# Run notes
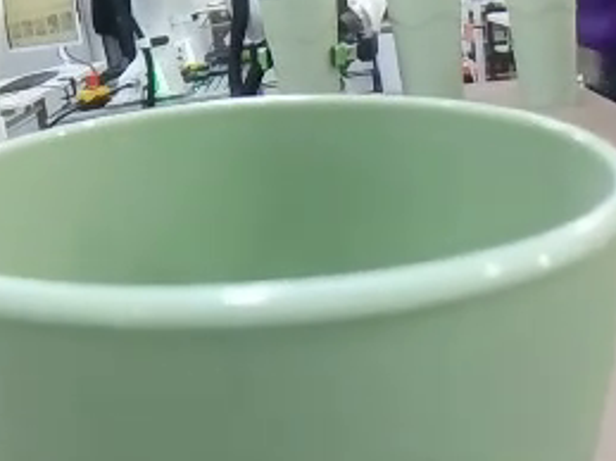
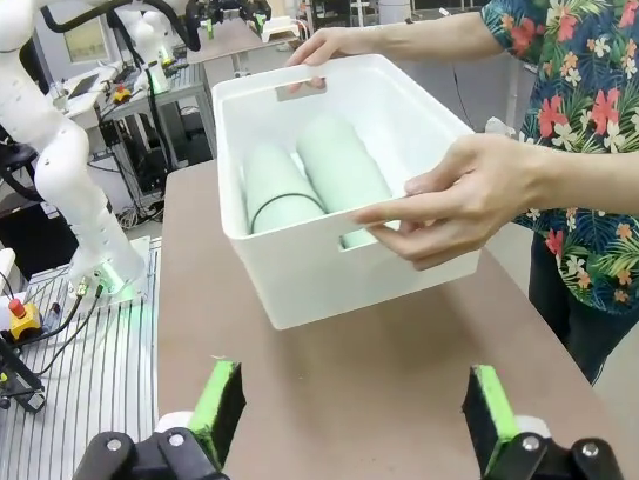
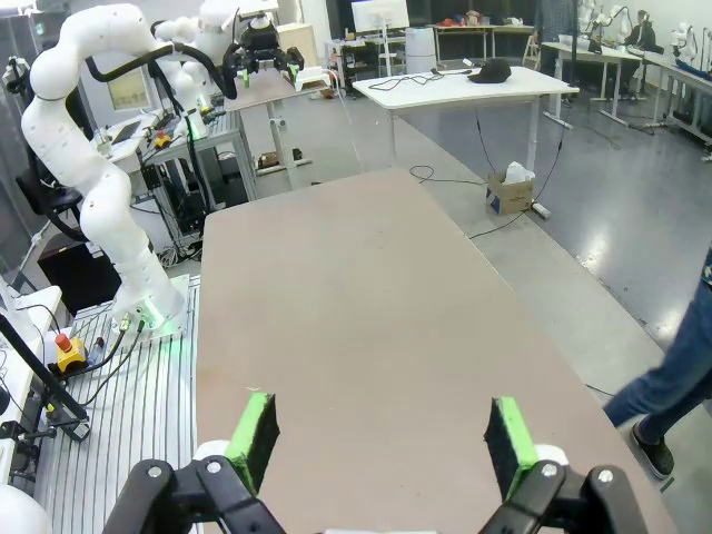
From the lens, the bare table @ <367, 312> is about 0.732 m away.
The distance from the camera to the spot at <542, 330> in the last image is 0.642 m.
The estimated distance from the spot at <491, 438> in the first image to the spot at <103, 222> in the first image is 0.070 m.
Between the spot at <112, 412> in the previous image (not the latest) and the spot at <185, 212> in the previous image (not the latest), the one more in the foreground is the spot at <112, 412> in the previous image (not the latest).
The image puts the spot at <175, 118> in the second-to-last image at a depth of 2.631 m.
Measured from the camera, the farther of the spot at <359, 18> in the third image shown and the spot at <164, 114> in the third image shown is the spot at <359, 18> in the third image shown.
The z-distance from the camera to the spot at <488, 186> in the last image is 2.444 m.
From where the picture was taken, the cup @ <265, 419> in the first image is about 0.056 m away.
